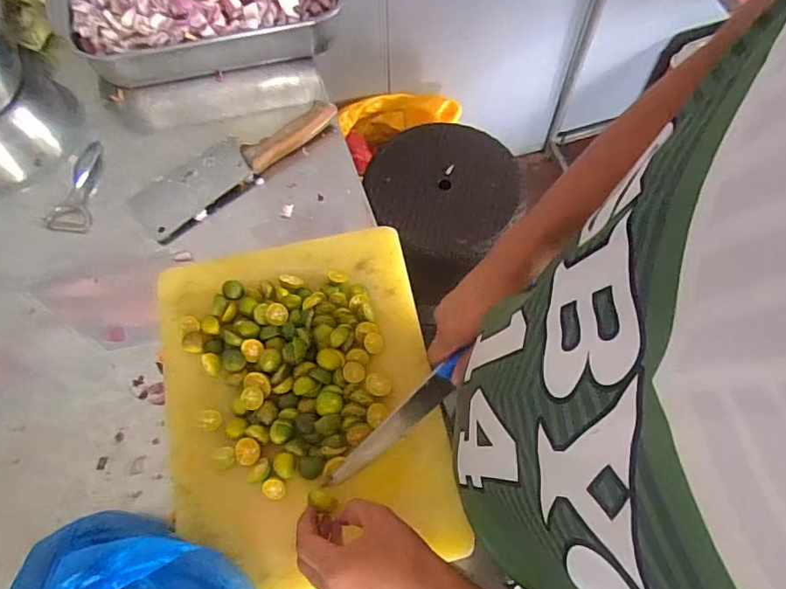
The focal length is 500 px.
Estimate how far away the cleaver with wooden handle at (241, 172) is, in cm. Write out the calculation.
Edge pixels: (143, 228), (327, 102)
True size ≈ 31.3 cm
Size in the image = √((327 − 143)² + (228 − 102)²) = 223 px
Distance = focal length × true size ÷ size in the image = 500 × 31.3 ÷ 223 = 70.2 cm
